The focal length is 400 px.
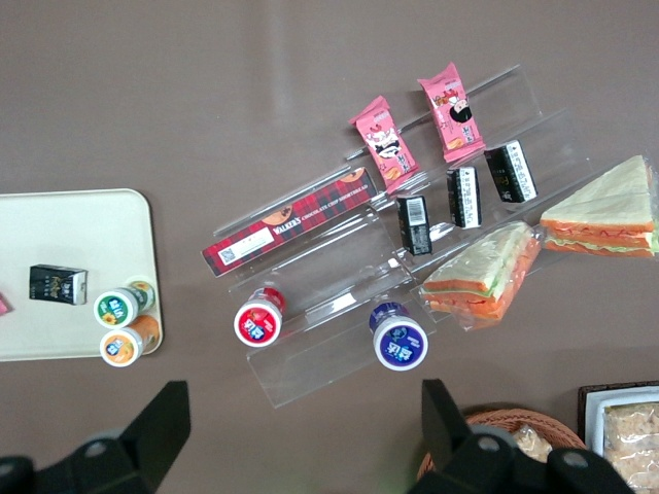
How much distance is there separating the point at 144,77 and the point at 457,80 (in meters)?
0.457

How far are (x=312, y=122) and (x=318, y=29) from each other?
137 millimetres

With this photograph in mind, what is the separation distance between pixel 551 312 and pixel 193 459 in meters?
0.652

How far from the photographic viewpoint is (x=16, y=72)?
23.13 inches

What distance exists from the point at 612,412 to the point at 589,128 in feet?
1.466

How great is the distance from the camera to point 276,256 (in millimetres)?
623

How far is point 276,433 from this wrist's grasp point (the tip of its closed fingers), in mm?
584

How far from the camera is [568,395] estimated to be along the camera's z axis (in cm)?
66.9

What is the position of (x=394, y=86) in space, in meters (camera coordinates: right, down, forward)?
(0.092, -0.244, 0.599)

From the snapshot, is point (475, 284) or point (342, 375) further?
point (342, 375)

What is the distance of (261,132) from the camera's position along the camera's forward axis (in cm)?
60.5

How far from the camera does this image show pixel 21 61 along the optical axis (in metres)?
0.586

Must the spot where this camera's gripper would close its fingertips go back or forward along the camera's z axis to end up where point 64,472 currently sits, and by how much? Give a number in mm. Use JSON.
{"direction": "back", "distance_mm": 64}

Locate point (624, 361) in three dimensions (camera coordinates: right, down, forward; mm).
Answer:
(490, 193, 662)

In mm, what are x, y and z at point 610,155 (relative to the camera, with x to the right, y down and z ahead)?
(434, -144, 618)

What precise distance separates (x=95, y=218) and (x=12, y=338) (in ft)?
0.798

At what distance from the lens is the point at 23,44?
0.583m

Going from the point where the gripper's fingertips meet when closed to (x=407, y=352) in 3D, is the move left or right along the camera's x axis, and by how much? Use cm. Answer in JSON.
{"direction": "right", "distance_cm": 8.6}

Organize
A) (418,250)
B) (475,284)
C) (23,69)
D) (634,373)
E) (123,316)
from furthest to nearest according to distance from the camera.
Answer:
(634,373) > (23,69) > (123,316) > (418,250) > (475,284)

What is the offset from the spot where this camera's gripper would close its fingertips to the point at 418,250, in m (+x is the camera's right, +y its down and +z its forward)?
(0.114, -0.050, 0.334)

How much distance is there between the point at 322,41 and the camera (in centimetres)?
59.0

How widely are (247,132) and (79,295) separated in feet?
1.197

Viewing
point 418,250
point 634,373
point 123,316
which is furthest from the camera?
point 634,373

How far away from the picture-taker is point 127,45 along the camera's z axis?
1.921ft

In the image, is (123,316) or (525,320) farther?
(525,320)

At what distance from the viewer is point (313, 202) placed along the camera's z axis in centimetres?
51.0

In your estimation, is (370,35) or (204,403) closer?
(370,35)
